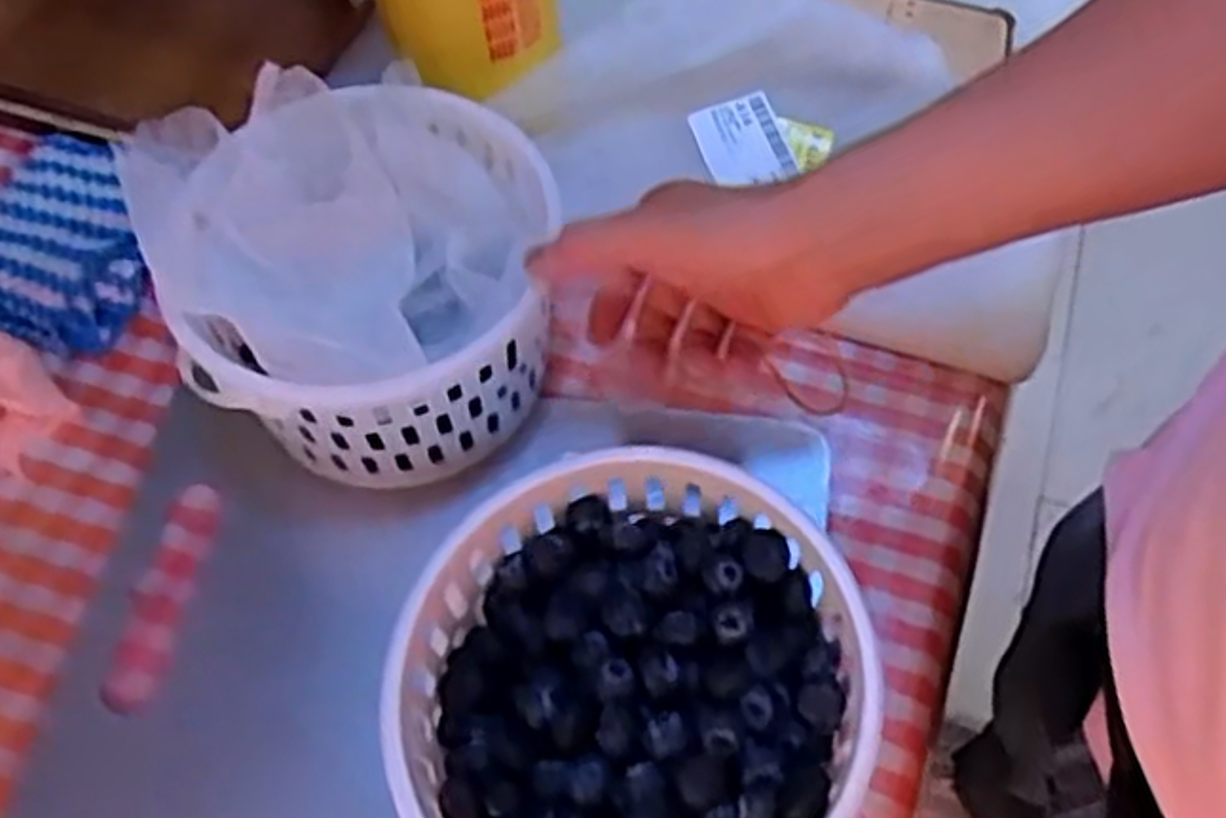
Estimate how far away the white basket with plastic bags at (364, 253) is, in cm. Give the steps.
Endpoints: (126, 211), (560, 211)
Actual size ≈ 20.7 cm
Size in the image = 560 - 126 = 434 px
Focal length ≈ 1170 px
Depth = focal length · actual size / size in the image = 1170 · 20.7 / 434 = 55.8 cm
